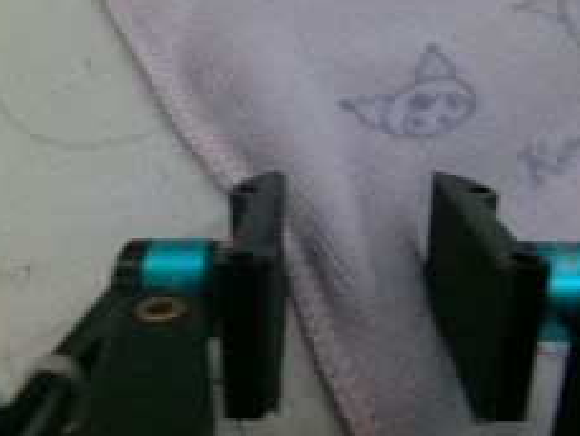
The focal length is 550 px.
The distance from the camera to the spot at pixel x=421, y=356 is 9 centimeters.
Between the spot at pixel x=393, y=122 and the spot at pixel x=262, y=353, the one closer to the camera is the spot at pixel x=262, y=353.
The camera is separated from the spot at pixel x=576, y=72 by 13 centimeters.
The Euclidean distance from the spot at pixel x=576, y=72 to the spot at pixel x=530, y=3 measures 3 centimeters.
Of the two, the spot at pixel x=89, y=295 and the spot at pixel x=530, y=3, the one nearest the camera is the spot at pixel x=89, y=295.
